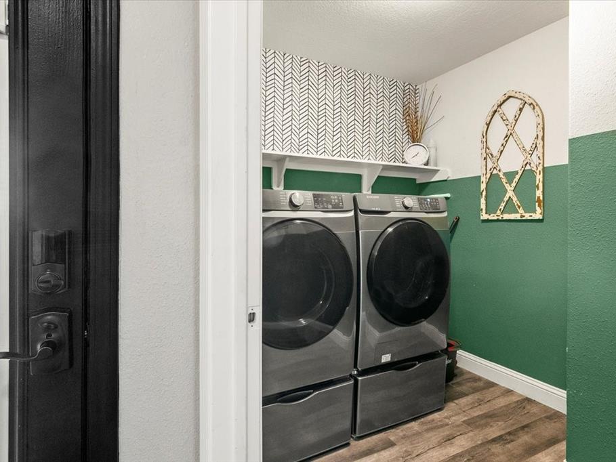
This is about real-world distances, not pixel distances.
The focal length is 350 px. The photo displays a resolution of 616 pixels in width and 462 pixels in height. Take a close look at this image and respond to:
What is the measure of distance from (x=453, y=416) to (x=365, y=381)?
2.23 feet

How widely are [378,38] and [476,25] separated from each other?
0.65 metres

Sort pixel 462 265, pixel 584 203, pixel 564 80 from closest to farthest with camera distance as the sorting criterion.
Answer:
pixel 584 203 < pixel 564 80 < pixel 462 265

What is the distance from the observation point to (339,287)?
177 centimetres

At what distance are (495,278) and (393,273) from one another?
1.15m

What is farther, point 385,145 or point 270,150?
point 385,145

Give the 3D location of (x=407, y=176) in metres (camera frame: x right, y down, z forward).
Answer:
(0.93, -0.51, 3.21)

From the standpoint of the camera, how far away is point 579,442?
1453mm

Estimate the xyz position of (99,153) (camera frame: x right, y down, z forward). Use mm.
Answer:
(-393, -146, 658)

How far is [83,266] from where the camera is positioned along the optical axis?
0.66 m

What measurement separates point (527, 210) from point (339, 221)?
1492 millimetres

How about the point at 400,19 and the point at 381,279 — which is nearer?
the point at 381,279

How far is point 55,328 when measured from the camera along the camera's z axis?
648 millimetres

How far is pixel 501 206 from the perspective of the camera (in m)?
2.52

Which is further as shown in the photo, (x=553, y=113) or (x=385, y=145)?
(x=385, y=145)

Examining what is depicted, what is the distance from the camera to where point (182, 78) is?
28.4 inches

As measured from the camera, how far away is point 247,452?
2.43ft

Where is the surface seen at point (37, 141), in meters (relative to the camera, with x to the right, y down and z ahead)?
(-0.48, -0.16, 0.62)

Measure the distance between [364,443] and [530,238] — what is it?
1723 millimetres

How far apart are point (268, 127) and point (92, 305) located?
223 cm

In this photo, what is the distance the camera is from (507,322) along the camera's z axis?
250 centimetres

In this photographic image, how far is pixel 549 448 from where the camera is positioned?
1.78m

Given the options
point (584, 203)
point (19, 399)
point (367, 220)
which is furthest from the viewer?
point (367, 220)
